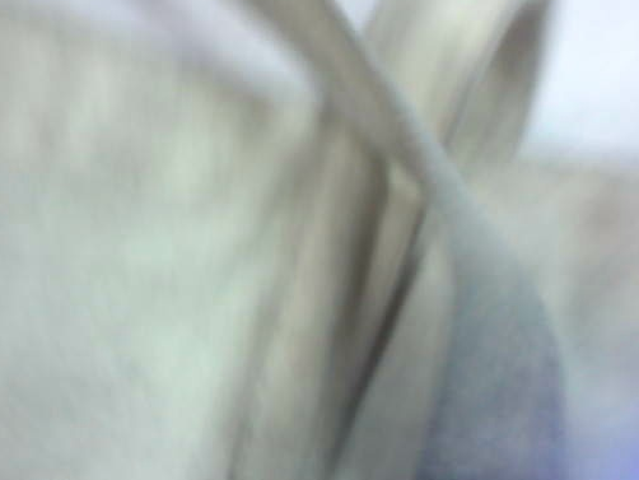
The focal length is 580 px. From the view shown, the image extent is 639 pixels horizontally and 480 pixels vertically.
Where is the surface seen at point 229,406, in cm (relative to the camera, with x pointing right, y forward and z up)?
(-2.1, 13.2, -3.9)

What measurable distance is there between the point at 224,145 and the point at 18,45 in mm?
52

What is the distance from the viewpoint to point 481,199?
0.439ft

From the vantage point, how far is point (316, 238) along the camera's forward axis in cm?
13.3

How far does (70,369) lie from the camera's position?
0.13 m

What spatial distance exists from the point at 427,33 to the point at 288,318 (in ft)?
0.24

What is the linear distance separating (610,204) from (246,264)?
3.35 inches

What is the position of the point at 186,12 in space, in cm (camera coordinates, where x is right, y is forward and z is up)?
(-3.1, 13.5, 5.2)

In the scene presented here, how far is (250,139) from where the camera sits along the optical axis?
135 mm

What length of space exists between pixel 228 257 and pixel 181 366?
0.091ft

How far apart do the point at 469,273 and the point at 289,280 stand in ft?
0.13

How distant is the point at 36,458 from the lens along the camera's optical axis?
0.430ft

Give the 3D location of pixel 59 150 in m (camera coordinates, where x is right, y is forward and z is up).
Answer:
(-0.060, 0.133, 0.020)

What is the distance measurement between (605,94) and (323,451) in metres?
0.10

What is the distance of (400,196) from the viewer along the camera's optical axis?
0.436 feet

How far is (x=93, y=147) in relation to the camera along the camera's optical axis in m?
0.13

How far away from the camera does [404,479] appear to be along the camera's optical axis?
0.12 meters

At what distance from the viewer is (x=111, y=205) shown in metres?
0.13
